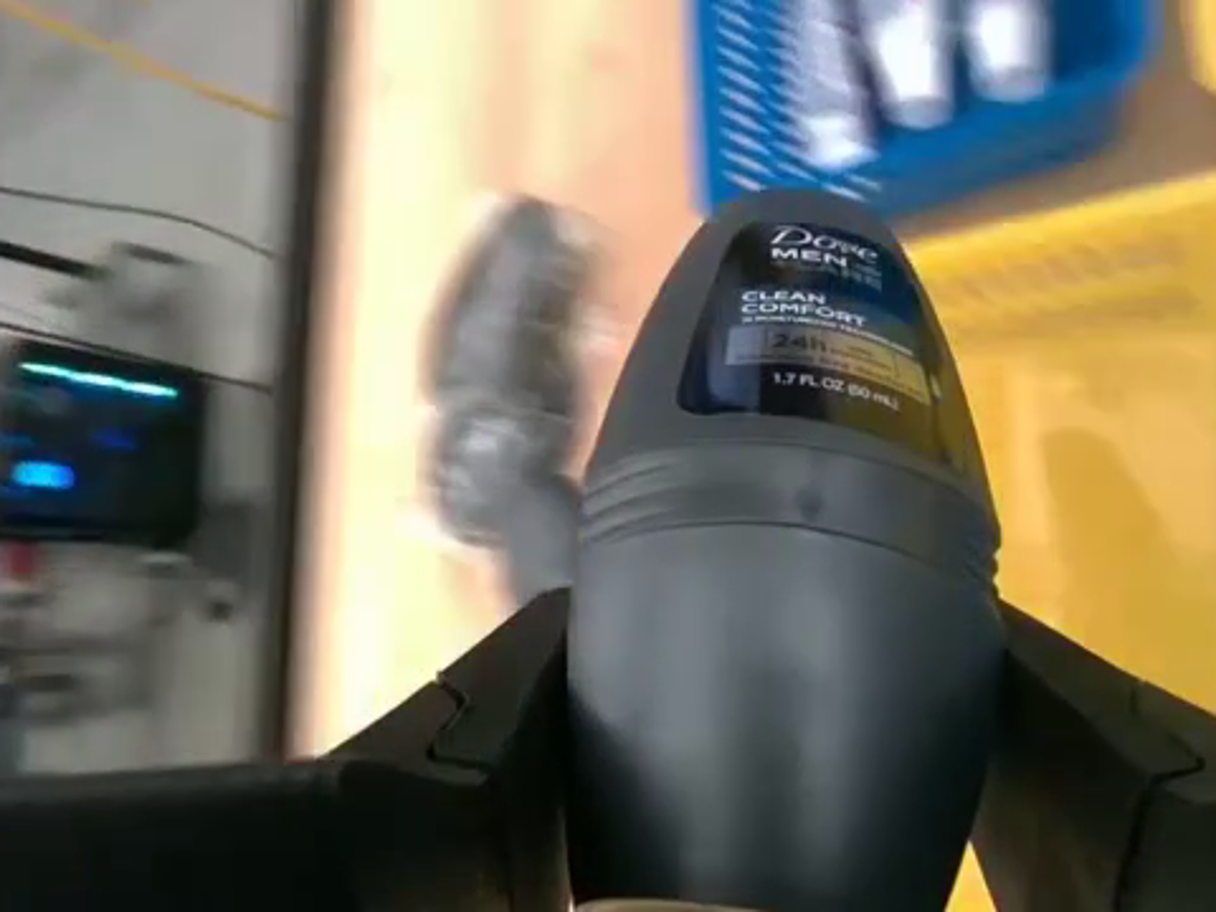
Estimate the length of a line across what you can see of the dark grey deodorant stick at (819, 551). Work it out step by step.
Physical size ≈ 4.1 cm
Endpoints: (578, 551), (994, 551)
Size in the image = 994 - 578 = 416 px
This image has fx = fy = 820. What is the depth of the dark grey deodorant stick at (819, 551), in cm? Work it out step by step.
Depth = focal length × physical size / size in the image = 820 × 4.1 / 416 = 8.1 cm
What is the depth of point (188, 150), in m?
2.75
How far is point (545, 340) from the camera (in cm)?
32.3
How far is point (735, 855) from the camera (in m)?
0.06
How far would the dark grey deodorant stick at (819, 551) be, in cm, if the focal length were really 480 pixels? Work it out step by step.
Depth = focal length × physical size / size in the image = 480 × 4.1 / 416 = 4.7 cm
